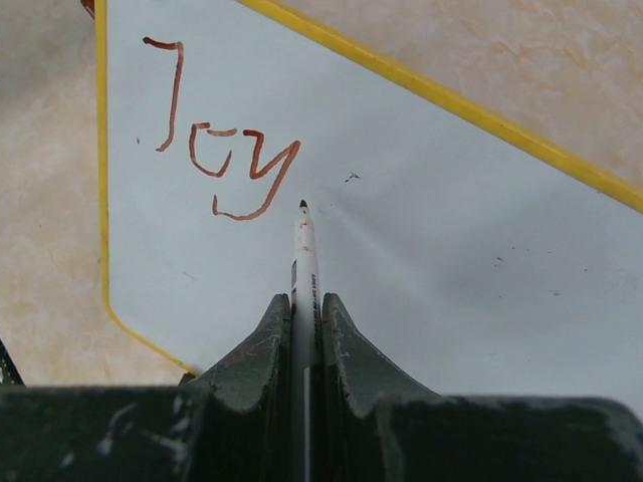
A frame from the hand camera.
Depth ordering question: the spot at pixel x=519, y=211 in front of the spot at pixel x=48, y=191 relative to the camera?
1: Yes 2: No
1: Yes
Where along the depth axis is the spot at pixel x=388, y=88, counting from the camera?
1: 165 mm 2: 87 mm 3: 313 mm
1: 165 mm
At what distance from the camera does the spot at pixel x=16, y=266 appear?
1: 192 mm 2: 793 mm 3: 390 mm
3: 390 mm
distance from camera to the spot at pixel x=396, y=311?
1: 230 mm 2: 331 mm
1: 230 mm
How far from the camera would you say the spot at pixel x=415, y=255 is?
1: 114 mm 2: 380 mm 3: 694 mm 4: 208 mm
4: 208 mm
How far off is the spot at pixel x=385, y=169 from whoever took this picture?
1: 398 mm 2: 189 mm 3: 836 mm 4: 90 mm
2: 189 mm
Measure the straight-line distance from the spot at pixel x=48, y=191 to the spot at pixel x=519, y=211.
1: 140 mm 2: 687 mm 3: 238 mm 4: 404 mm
4: 404 mm
